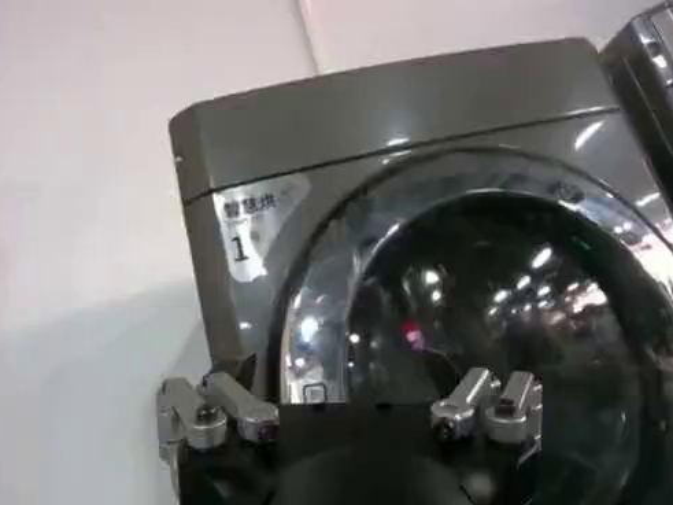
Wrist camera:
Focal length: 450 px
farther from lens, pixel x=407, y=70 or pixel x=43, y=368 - pixel x=43, y=368
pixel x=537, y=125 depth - 68 cm
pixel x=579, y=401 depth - 59 cm
